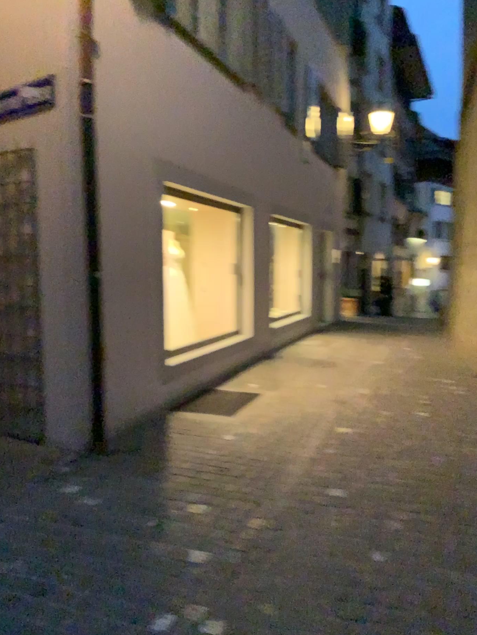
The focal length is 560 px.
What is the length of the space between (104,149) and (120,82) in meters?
0.62

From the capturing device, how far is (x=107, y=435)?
4245 millimetres

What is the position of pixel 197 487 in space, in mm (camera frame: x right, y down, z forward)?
(-239, 1006, 3300)

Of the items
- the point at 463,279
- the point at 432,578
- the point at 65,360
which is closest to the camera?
the point at 463,279

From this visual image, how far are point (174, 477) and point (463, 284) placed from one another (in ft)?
7.94

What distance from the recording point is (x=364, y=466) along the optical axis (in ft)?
11.7

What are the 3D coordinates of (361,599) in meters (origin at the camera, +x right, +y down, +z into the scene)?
(0.49, 1.11, 2.20)

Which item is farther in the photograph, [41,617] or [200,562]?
[200,562]

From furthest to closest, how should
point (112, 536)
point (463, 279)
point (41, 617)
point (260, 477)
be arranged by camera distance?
point (260, 477), point (112, 536), point (41, 617), point (463, 279)

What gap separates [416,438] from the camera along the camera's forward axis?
4.04 metres

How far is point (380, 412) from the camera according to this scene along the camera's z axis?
4734 millimetres

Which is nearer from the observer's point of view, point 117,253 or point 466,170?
point 466,170

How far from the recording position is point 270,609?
2164 millimetres

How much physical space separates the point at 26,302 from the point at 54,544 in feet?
6.41

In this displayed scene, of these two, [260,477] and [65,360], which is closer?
[260,477]

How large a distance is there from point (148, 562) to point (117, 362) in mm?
2154

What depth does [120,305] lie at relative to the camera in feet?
14.6

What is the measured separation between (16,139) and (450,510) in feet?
12.0

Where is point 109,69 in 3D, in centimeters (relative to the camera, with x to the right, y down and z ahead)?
(-98, -189, 420)

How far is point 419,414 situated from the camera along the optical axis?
4.59 metres

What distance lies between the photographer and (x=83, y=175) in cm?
400

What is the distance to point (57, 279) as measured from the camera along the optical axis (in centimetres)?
379

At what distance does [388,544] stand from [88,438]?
7.50 ft
